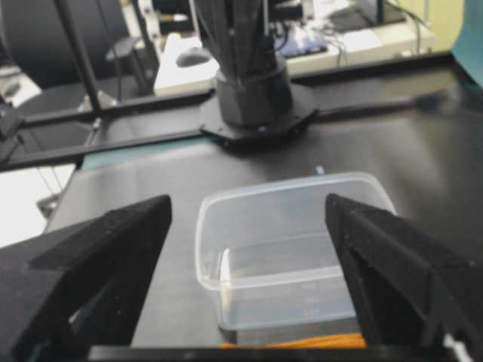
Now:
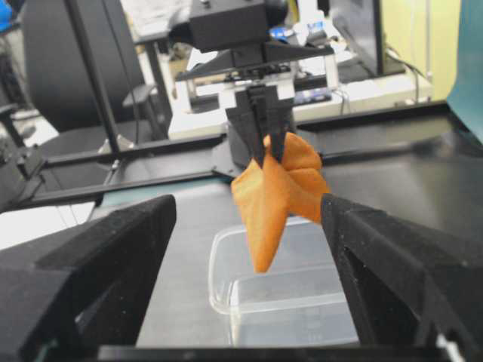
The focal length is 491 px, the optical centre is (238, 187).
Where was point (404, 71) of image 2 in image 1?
[404, 19]
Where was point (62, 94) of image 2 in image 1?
[42, 48]
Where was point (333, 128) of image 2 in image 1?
[329, 82]
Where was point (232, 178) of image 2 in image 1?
[222, 137]
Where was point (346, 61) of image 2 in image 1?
[344, 9]
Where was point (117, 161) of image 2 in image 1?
[99, 120]
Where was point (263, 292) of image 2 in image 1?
[255, 262]
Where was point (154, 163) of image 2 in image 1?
[138, 121]
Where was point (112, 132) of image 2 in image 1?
[92, 89]
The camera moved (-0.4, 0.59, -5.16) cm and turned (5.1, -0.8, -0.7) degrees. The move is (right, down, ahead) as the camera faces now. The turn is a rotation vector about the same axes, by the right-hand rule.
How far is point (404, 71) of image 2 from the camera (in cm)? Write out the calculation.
Same point in image 1: (404, 19)
Lens distortion: small
Corrected for the turn = (404, 19) rotated by (-5.1, 0.8, 0.7) degrees = (409, 68)
Disparity in x = 409 − 404 = 5 px, too small to triangulate
Depth by eye ≈ 123.0 cm
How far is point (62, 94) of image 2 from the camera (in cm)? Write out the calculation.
Same point in image 1: (42, 48)
Lens distortion: small
Corrected for the turn = (42, 48) rotated by (-5.1, 0.8, 0.7) degrees = (55, 93)
Disparity in x = 55 − 62 = -7 px, too small to triangulate
Depth by eye ≈ 182.3 cm
